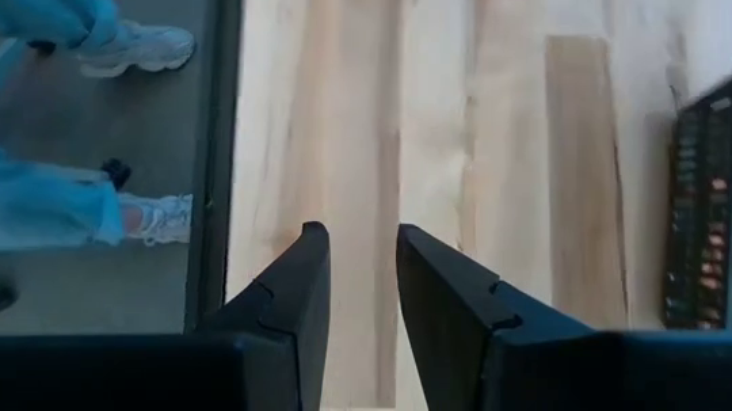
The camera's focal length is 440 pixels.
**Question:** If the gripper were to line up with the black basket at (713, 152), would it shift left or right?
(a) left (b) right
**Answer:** b

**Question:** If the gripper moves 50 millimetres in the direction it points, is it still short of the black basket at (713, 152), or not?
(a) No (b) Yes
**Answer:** b

